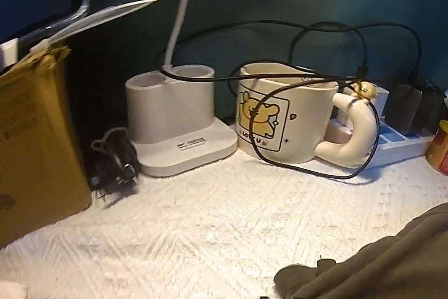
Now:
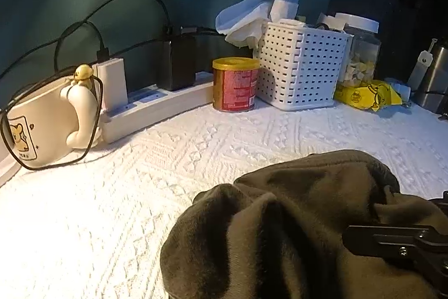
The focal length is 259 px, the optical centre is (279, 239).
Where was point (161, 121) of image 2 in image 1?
[395, 162]
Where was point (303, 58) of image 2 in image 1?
out of view
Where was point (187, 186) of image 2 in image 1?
out of view
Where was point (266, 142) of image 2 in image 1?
out of view
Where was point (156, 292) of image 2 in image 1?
out of view
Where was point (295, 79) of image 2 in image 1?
out of view
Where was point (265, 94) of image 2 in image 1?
out of view
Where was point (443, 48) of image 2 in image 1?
out of view
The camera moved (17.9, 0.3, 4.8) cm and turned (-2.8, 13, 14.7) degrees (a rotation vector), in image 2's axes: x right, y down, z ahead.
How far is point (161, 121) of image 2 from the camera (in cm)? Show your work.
Match in image 1: (395, 162)
Lens distortion: too large to triangulate
Estimated depth ≈ 24.7 cm
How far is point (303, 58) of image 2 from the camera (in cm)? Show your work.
Match in image 1: out of view, so can't triangulate
Estimated depth ≈ 24.4 cm
